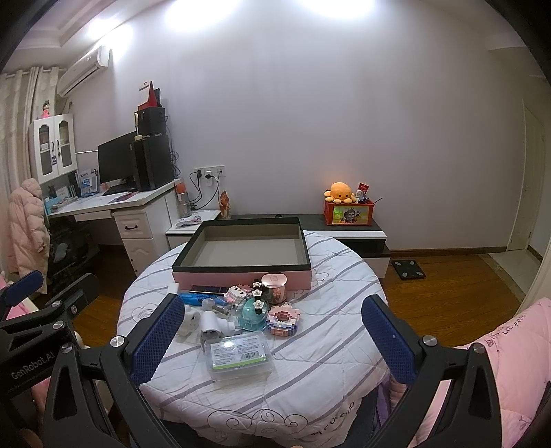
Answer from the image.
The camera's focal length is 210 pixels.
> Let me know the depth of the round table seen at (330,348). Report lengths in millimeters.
Around 281 mm.
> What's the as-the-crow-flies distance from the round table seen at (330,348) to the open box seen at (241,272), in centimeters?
That's roughly 21.2 cm.
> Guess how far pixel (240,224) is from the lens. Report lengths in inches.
Looks like 23.8 in.
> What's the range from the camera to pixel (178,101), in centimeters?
It's about 127.6 cm away.
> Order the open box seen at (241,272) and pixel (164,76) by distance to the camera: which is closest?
The open box seen at (241,272), it seems.
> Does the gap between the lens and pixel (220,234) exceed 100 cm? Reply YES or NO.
NO
